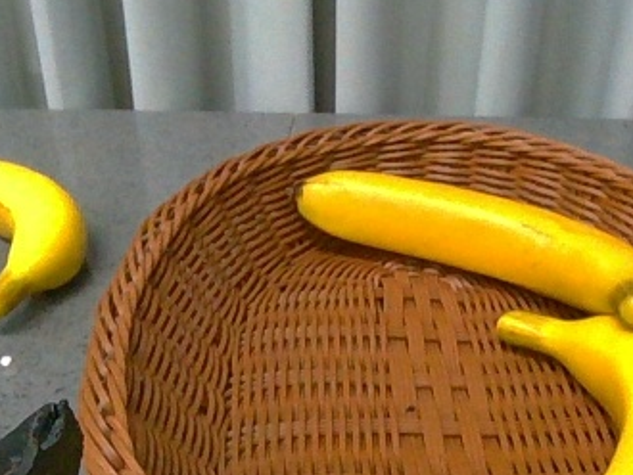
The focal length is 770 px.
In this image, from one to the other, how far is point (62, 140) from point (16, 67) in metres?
0.134

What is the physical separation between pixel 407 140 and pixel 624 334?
0.170 meters

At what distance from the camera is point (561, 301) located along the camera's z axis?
357mm

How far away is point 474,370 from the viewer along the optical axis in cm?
33.9

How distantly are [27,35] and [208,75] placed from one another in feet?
0.538

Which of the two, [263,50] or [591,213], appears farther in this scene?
[263,50]

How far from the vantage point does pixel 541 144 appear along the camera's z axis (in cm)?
41.1

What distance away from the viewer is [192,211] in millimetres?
356

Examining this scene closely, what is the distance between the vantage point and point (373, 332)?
363 millimetres

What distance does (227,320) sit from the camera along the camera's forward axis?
1.181 feet

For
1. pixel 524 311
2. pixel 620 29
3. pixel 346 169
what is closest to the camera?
pixel 524 311

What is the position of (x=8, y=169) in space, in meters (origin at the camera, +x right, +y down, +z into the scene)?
(-0.186, -0.041, 0.457)

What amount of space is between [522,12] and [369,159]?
0.882 feet

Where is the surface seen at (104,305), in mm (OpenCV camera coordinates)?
(-81, 26, 290)

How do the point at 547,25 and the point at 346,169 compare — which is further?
the point at 547,25

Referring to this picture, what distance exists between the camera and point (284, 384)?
0.330 m

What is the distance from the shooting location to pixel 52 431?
91 millimetres
